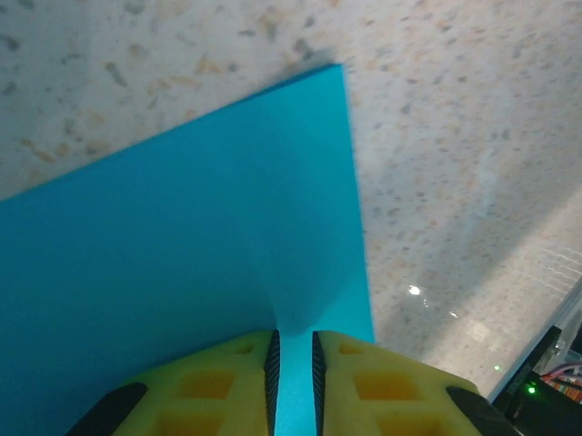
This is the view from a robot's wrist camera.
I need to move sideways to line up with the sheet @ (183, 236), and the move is 2.2 cm to the left.
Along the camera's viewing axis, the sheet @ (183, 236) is 6.8 cm out.
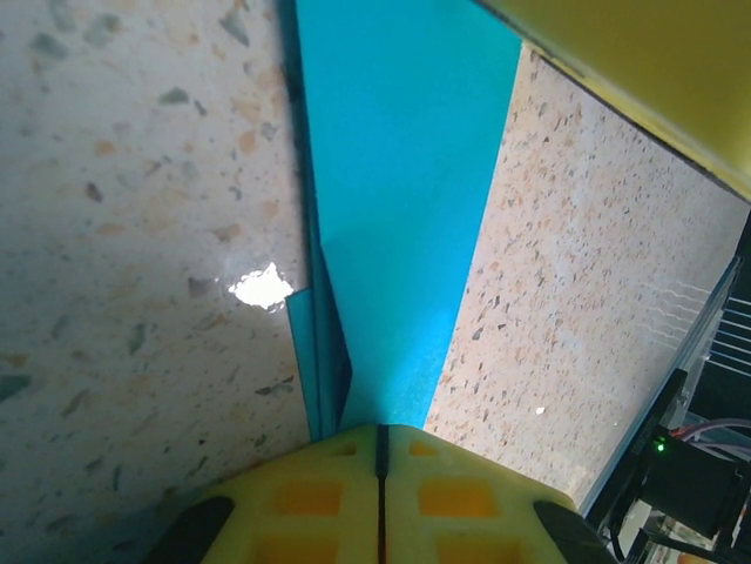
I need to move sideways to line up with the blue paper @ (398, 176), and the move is 0.2 cm to the right.
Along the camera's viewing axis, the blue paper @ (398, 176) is 7.3 cm out.
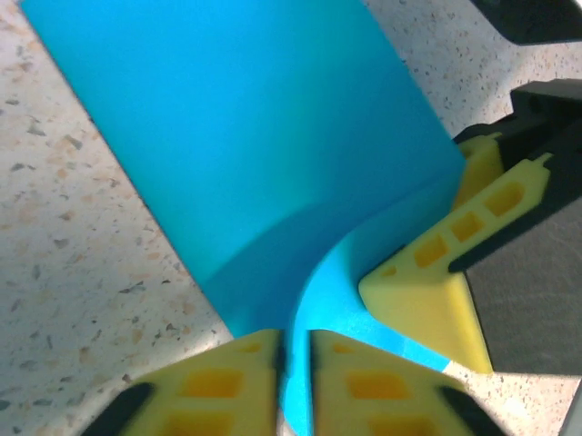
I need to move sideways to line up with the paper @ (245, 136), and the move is 1.8 cm to the left.
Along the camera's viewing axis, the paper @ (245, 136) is 11.9 cm out.
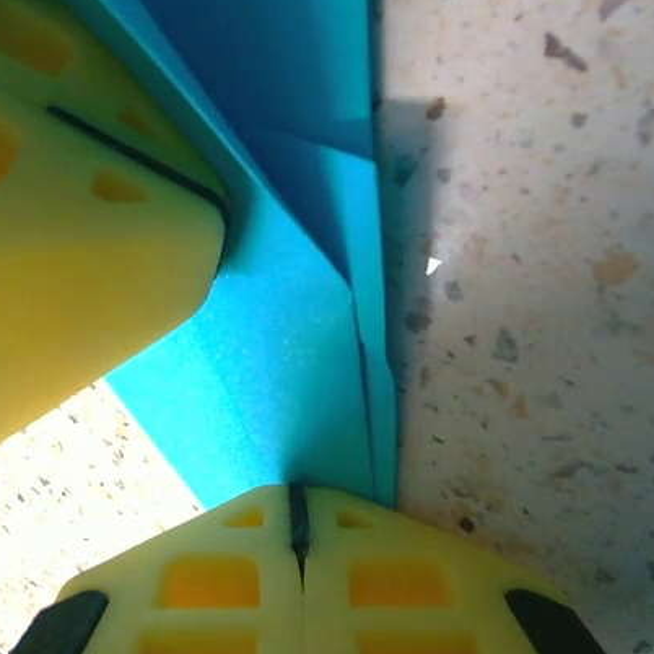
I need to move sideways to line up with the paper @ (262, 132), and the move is 0.5 cm to the left.
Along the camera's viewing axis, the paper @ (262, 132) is 7.0 cm out.
